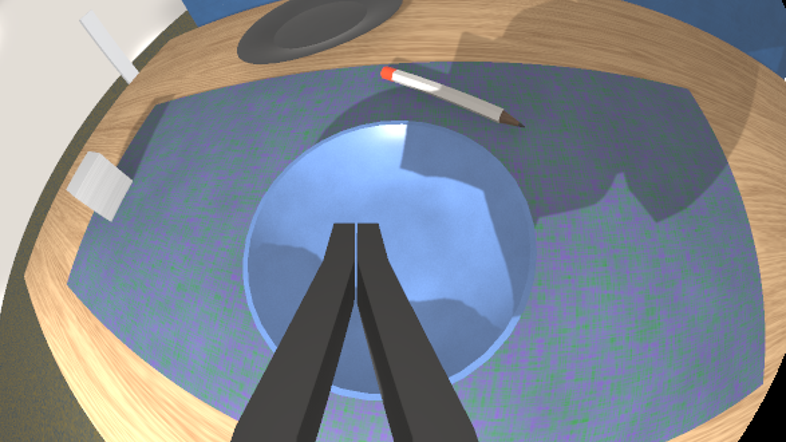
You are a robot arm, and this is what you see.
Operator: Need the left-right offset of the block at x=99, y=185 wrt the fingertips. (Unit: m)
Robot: Left: 0.265 m.
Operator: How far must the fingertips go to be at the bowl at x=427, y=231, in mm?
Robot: Roughly 53 mm.
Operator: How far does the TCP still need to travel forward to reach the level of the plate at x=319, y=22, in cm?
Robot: Roughly 28.8 cm.
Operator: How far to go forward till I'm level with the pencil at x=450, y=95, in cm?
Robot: Roughly 11.0 cm.
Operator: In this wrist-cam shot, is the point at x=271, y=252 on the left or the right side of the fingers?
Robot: Left.
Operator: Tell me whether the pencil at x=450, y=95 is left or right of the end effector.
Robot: Right.
